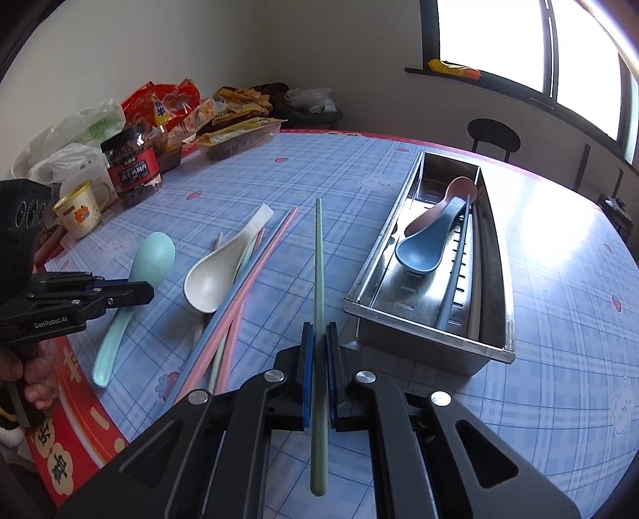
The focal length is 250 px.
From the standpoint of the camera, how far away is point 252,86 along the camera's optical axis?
3.316 ft

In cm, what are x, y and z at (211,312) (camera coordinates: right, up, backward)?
(-7.5, -3.3, -16.0)

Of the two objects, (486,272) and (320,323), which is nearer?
(320,323)

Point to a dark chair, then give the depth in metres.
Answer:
[493, 135], 0.718 metres

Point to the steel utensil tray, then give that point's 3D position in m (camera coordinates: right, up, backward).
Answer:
(368, 279), at (0.028, -0.008, -0.134)

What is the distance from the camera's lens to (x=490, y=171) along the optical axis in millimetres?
350

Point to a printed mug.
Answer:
(80, 208)

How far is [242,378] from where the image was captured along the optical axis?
0.445 ft

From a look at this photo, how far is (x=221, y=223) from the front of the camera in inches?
10.38

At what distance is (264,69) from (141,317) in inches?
56.49

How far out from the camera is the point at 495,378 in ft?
0.380

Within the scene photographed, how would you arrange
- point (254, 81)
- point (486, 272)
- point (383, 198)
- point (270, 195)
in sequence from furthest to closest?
point (254, 81) > point (270, 195) > point (383, 198) > point (486, 272)

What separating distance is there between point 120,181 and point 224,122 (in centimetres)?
57.0

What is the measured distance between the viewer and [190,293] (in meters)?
0.163

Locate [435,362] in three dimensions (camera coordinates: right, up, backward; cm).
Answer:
(6.9, -5.7, -12.5)

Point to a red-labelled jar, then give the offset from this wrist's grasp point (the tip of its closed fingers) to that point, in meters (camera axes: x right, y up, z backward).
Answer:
(133, 168), offset (-0.320, 0.205, -0.182)

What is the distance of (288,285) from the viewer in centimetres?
19.1

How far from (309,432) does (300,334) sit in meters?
0.065

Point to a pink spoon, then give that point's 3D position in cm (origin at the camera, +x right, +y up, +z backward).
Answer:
(459, 191), at (17.1, 8.9, -25.4)

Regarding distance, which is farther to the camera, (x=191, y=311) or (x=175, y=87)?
(x=175, y=87)

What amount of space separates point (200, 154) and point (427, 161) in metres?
0.503

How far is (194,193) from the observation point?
33.9cm

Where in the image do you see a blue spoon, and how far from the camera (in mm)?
[423,249], 187 mm
